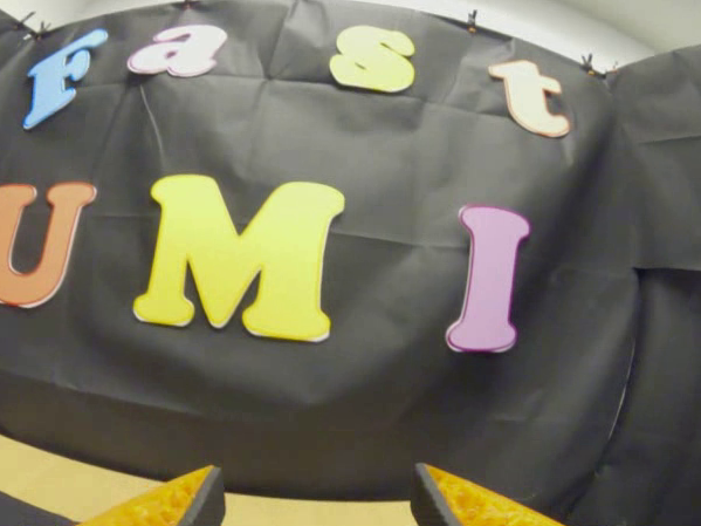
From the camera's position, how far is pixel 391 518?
536mm

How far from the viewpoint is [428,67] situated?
0.81m

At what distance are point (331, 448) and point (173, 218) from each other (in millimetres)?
544

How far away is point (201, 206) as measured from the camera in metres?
0.63

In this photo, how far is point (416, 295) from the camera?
2.092 ft

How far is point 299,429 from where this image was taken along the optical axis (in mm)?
572

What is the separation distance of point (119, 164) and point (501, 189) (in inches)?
30.46

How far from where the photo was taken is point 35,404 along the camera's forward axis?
486 mm

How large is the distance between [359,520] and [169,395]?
429 mm

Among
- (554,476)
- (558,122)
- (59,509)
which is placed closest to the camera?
(59,509)

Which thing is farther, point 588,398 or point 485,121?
point 485,121

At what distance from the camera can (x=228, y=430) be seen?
553 mm

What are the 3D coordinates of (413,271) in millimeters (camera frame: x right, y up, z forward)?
(110, -15, 650)

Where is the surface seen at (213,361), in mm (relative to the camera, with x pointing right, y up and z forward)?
(-226, -180, 570)

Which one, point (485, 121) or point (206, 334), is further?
point (485, 121)

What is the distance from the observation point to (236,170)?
655mm

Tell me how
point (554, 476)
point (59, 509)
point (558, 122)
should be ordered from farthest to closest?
point (558, 122) → point (554, 476) → point (59, 509)

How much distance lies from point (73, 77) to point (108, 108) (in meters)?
0.21

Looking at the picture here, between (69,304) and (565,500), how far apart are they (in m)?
1.20

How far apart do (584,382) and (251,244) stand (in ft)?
2.50

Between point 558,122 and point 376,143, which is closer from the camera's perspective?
point 376,143

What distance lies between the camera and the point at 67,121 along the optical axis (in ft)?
2.03

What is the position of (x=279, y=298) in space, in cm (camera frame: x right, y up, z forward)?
(-11.7, -6.5, 60.9)
